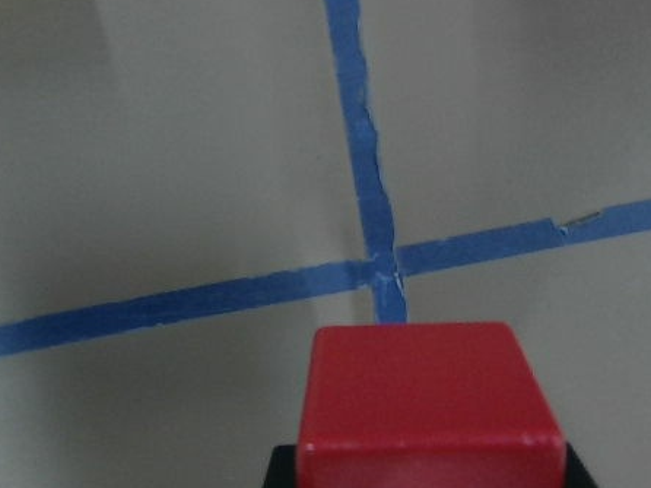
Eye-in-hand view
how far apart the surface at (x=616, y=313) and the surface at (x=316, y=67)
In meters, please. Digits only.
0.123
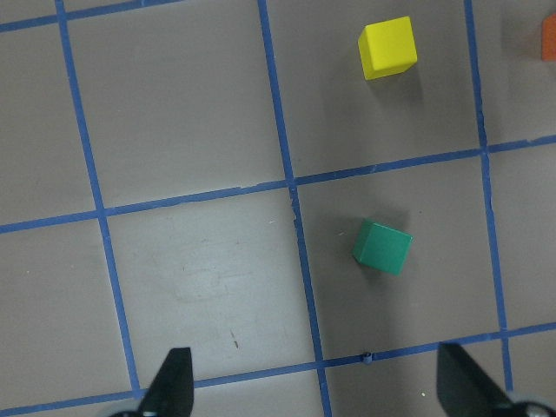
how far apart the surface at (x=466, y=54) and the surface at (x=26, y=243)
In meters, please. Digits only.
0.587
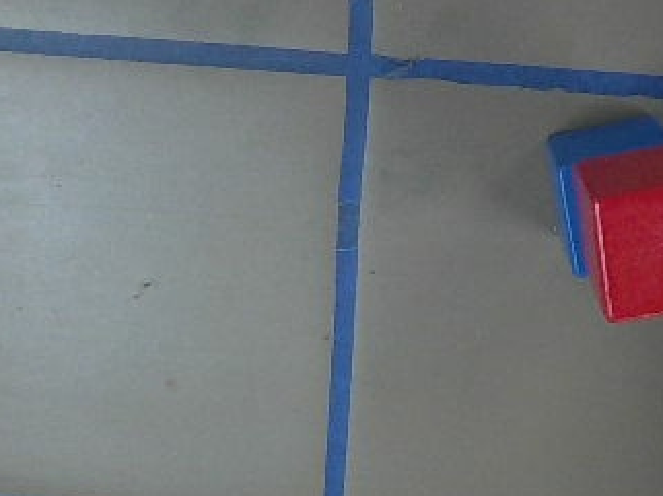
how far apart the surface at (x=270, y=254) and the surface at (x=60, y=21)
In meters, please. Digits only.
0.134
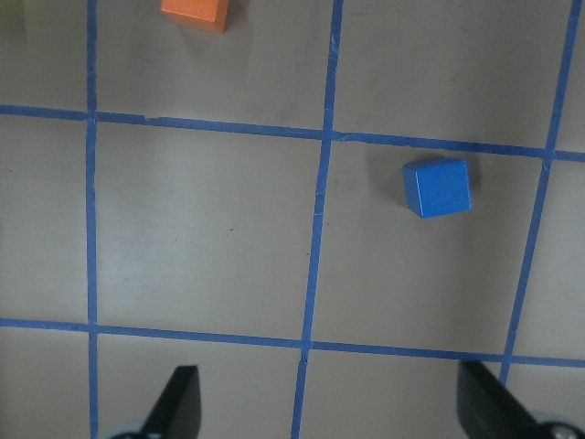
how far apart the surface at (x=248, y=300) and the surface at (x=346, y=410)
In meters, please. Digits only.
0.182
